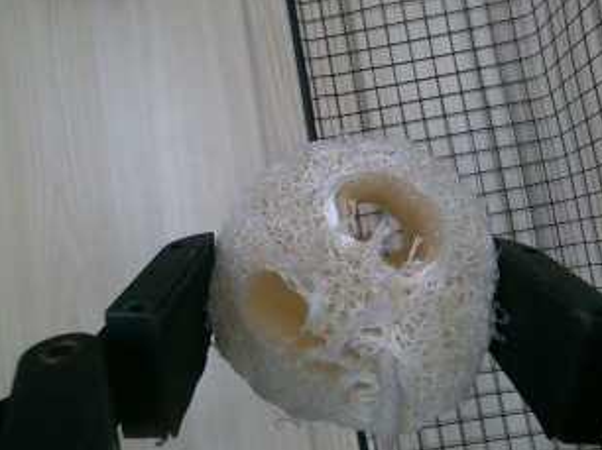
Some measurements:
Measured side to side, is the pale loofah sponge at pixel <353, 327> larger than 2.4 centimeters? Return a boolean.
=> True
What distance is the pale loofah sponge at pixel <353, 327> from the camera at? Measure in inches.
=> 3.1 inches
